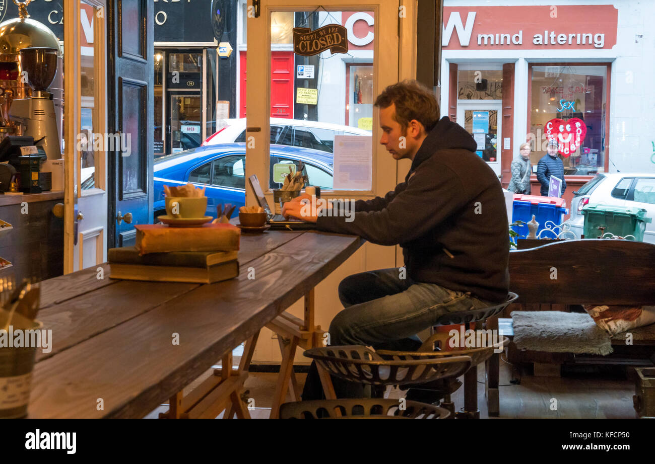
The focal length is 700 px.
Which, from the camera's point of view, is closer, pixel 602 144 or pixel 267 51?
pixel 267 51

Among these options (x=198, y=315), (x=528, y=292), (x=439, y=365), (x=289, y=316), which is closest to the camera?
(x=198, y=315)

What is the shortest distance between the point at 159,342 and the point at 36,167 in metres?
3.38

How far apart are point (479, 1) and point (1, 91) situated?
26.9 feet

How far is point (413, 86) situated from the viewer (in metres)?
2.73

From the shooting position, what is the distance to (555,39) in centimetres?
1078

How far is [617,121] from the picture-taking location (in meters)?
10.8

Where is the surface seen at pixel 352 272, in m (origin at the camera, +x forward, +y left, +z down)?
(4.21, -0.15, 0.25)

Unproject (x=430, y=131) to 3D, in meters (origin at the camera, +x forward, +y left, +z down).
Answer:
(2.72, -0.40, -0.40)

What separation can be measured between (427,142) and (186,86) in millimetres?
10359

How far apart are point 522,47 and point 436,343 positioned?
8226 millimetres

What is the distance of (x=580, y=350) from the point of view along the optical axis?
366 centimetres

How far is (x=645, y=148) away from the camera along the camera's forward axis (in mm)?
10641

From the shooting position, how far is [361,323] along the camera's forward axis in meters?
2.28

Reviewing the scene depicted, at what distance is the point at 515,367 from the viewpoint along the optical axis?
436cm

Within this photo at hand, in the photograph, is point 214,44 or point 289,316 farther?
point 214,44

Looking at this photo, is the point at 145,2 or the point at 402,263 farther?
the point at 145,2

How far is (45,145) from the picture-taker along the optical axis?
442 centimetres

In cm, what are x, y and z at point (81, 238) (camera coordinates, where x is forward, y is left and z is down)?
(403, 142, 4)

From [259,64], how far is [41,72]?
4.68ft

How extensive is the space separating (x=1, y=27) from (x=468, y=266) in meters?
4.05

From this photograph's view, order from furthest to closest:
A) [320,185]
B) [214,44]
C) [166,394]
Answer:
1. [214,44]
2. [320,185]
3. [166,394]

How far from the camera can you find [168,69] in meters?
12.3
